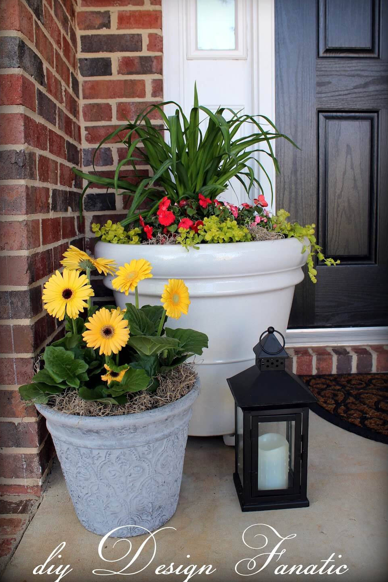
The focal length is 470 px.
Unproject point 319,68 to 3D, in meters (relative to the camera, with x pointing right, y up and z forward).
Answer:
(0.54, 0.96, 1.98)

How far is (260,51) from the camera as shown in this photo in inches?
76.9

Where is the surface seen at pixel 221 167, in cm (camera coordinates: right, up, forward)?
(9, 42, 159)

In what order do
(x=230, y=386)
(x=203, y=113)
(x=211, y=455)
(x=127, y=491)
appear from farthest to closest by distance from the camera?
(x=203, y=113), (x=211, y=455), (x=230, y=386), (x=127, y=491)

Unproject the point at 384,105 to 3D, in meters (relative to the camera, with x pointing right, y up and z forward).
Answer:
(0.83, 0.81, 2.02)

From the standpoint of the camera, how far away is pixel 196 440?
1.57m

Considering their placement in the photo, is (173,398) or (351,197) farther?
(351,197)

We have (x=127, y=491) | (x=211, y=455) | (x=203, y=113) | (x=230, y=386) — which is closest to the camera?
(x=127, y=491)

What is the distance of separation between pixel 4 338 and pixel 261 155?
1324mm

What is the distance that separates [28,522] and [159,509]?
32 centimetres

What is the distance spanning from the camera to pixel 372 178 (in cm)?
206

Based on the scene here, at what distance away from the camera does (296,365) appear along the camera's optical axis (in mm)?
2046

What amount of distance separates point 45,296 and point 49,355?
0.43 feet

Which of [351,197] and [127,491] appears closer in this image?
[127,491]

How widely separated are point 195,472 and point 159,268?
1.99 ft

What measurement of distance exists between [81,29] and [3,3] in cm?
79

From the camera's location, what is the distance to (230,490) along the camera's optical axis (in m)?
1.28

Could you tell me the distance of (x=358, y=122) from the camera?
6.65 feet

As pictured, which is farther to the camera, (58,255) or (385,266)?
(385,266)

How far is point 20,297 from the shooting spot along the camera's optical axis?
118 centimetres

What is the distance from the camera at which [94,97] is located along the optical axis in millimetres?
1856

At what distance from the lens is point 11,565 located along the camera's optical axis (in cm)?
99

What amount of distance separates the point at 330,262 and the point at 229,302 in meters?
0.48
